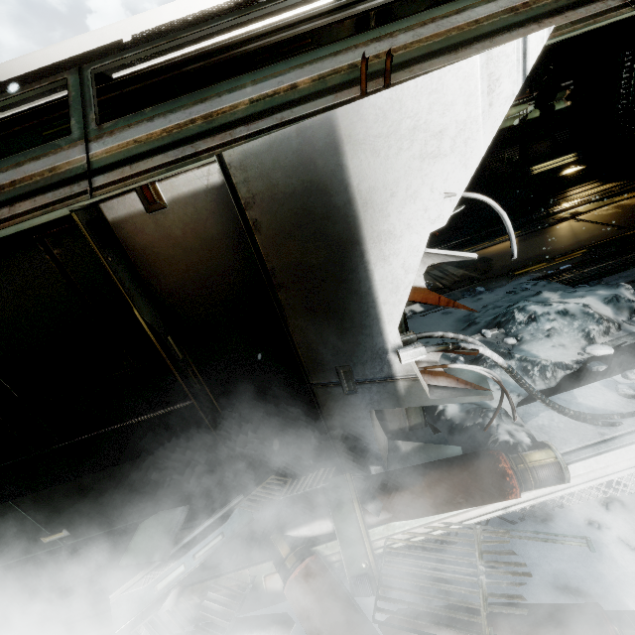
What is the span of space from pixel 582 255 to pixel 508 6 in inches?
200

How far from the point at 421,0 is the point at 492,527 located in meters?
7.61

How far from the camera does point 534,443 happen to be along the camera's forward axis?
249cm

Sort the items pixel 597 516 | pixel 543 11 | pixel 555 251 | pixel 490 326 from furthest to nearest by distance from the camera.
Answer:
1. pixel 555 251
2. pixel 490 326
3. pixel 597 516
4. pixel 543 11

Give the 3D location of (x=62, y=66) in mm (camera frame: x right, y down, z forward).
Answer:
(-2898, -2842, 3602)

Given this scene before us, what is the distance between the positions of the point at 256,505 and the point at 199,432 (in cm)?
75

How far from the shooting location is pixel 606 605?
6.17ft

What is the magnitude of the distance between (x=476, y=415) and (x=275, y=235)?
2.32 metres

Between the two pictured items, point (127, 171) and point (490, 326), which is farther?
point (490, 326)

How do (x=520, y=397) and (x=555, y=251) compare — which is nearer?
(x=520, y=397)

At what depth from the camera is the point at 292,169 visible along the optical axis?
1.61m

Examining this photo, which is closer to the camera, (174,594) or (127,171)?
(127,171)

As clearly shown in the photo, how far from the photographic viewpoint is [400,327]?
2.54 meters

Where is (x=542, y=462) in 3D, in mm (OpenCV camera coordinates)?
(1642, 1062, 2320)

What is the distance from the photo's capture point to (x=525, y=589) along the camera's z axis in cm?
204

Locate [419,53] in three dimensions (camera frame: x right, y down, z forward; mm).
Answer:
(661, -1718, 2062)

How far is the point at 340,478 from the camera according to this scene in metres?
2.51

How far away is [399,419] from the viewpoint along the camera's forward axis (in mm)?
2994

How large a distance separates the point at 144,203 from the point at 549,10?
288 cm

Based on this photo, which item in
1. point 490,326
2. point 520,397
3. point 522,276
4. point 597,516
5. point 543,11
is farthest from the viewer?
point 522,276

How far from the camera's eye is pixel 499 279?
577cm

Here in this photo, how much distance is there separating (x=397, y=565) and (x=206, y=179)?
118 inches

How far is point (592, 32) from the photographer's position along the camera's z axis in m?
7.89
